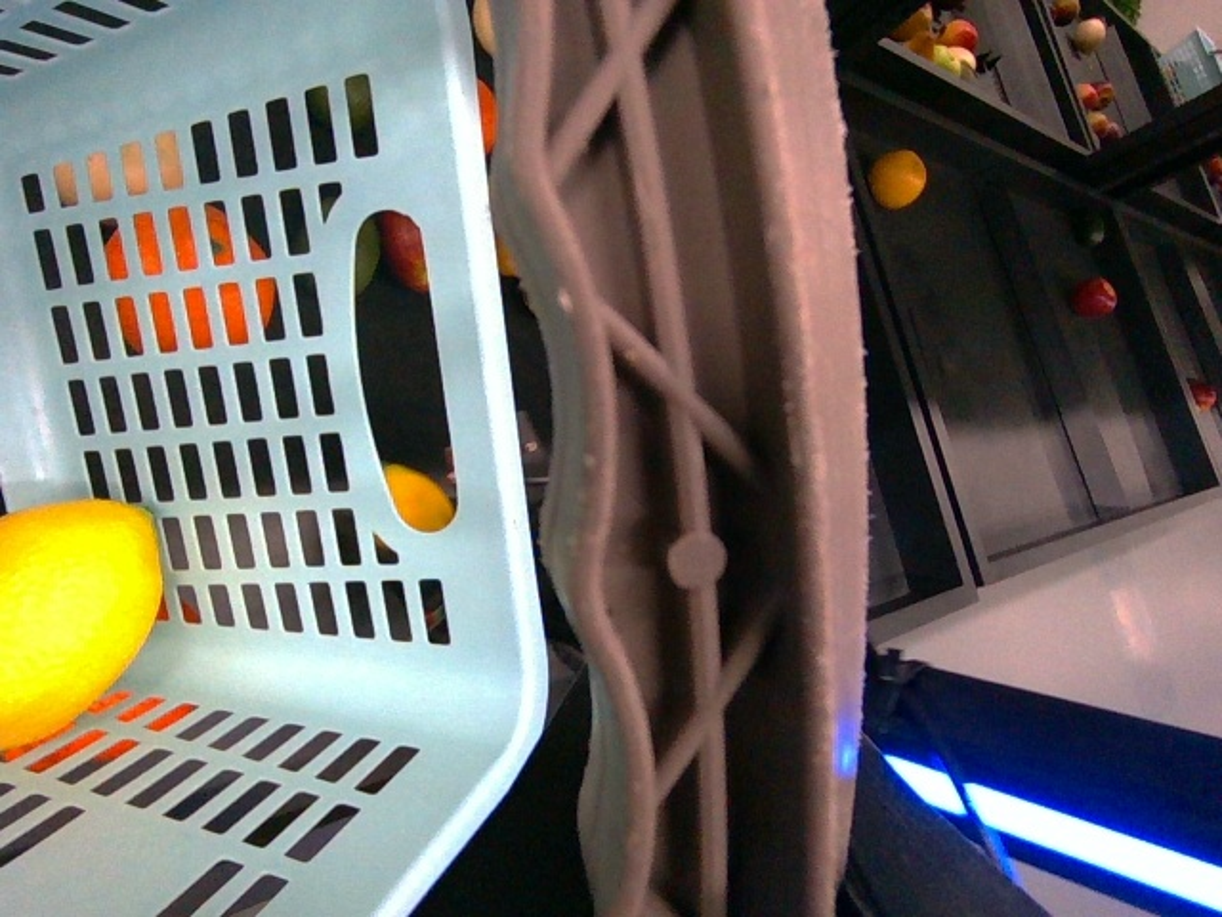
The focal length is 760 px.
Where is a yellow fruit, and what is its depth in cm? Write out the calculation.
Location: (67, 612)
Edge pixels: (82, 501), (82, 713)
Span in pixels = 713 - 501 = 212 px
Actual span ~ 7.4 cm
Depth = focal length * actual span / span in pixels = 760 * 7.4 / 212 = 26.5 cm
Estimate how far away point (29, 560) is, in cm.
24.2
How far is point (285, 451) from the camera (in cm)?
27.3
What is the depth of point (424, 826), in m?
0.21
